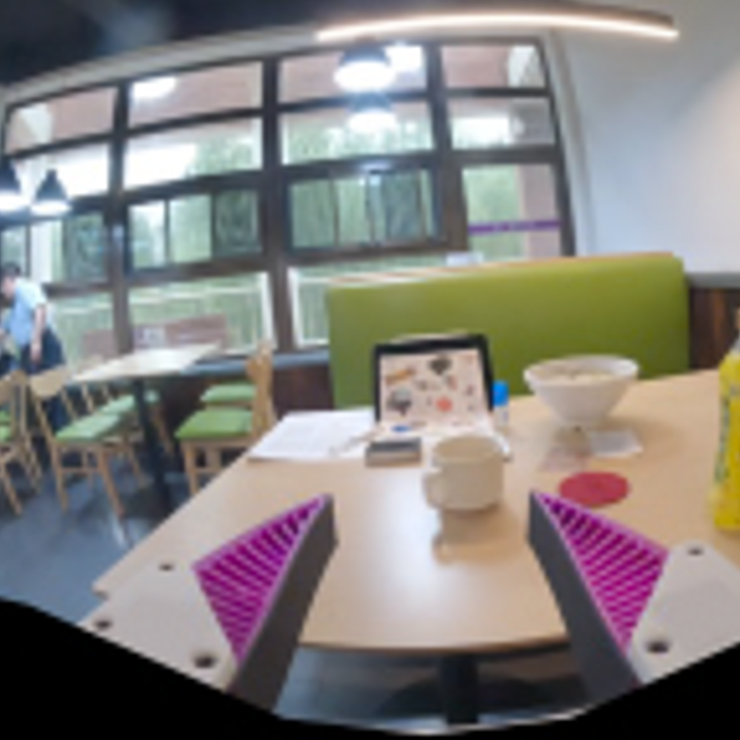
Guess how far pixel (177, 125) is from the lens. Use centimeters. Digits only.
255
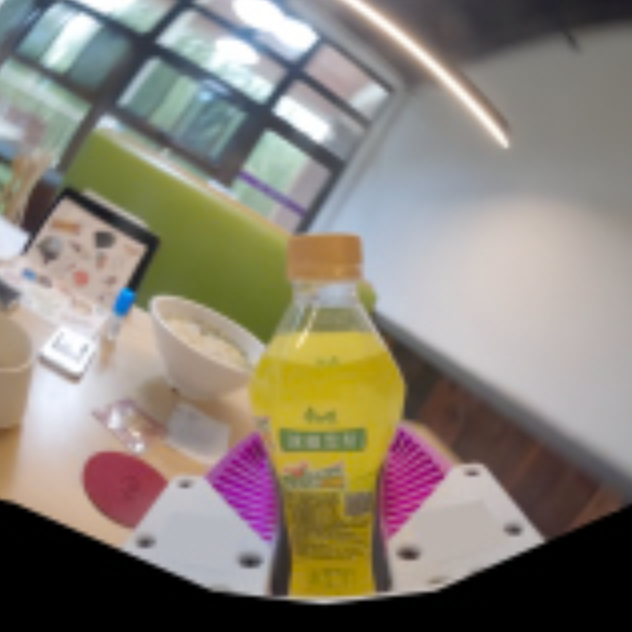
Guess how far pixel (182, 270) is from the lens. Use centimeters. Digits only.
119
